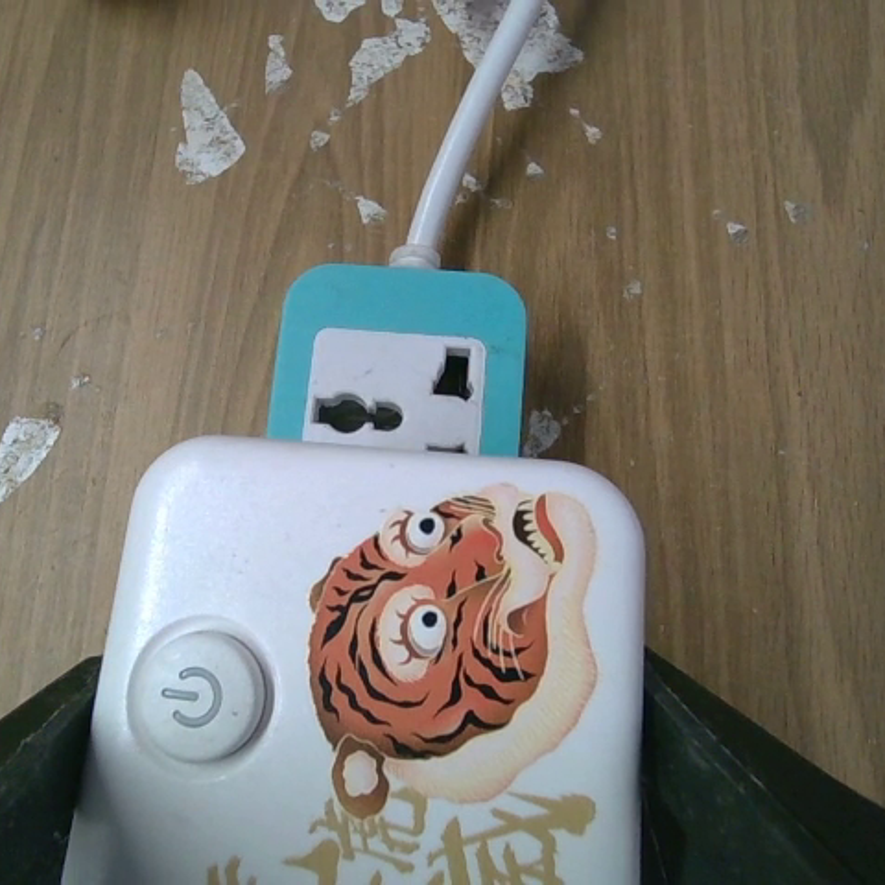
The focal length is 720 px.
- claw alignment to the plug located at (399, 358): 0.007m to the right, 0.025m up
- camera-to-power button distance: 0.071m
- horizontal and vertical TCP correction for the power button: 0.016m to the left, 0.019m up
